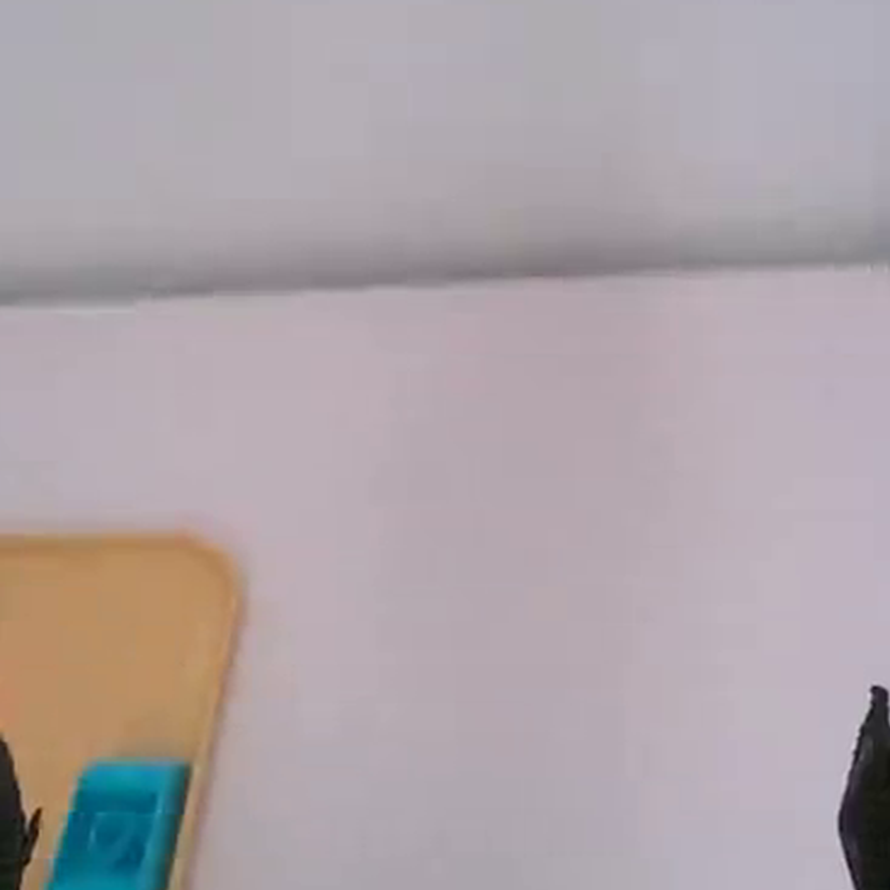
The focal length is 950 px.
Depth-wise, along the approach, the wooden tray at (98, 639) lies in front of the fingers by 24.1 cm.
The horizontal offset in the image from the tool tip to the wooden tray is 13.5 cm to the left.
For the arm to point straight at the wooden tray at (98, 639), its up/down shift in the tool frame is 17.0 cm down.
